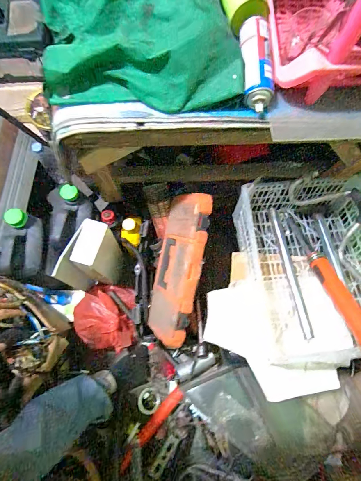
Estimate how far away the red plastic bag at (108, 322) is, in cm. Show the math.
Endpoints: (104, 285), (104, 349)
Physical size ≈ 21.4 cm
Size in the image = 349 − 285 = 64 px
Focal length ≈ 280 px
Distance from the camera = focal length × physical size ÷ size in the image = 280 × 21.4 ÷ 64 = 93.6 cm
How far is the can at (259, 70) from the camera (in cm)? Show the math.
Endpoints: (252, 16), (262, 114)
Physical size ≈ 17.5 cm
Size in the image = √((262 − 252)² + (114 − 16)²) = 99 px
Distance from the camera = focal length × physical size ÷ size in the image = 280 × 17.5 ÷ 99 = 49.5 cm
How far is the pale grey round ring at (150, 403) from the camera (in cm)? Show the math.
Endpoints: (148, 387), (148, 415)
Physical size ≈ 9.1 cm
Size in the image = 415 − 387 = 28 px
Distance from the camera = focal length × physical size ÷ size in the image = 280 × 9.1 ÷ 28 = 91.0 cm
